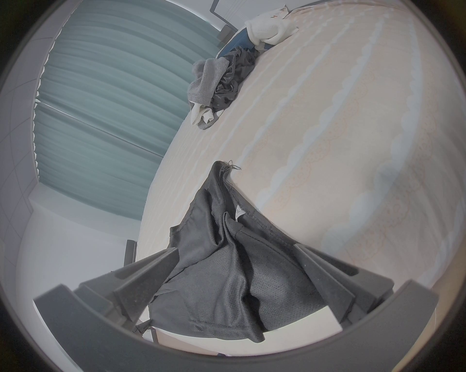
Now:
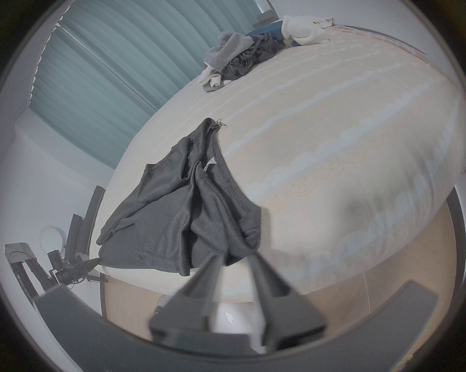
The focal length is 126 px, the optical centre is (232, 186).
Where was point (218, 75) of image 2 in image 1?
[209, 109]
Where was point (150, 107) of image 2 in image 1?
[154, 155]
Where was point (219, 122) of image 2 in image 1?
[231, 164]
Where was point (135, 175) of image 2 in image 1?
[162, 233]
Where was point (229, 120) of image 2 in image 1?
[242, 161]
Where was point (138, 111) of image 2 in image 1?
[145, 162]
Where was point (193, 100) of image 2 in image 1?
[192, 141]
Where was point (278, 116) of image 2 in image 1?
[302, 143]
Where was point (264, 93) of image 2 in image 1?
[269, 115]
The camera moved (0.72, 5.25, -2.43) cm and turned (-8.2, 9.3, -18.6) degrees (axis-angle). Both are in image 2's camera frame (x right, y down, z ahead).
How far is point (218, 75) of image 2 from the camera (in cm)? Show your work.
In image 1: (209, 109)
Lens distortion: too large to triangulate
Depth by eye ≈ 29.9 cm
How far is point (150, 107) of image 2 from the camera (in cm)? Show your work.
In image 1: (154, 155)
Lens distortion: too large to triangulate
Depth by eye ≈ 130.6 cm
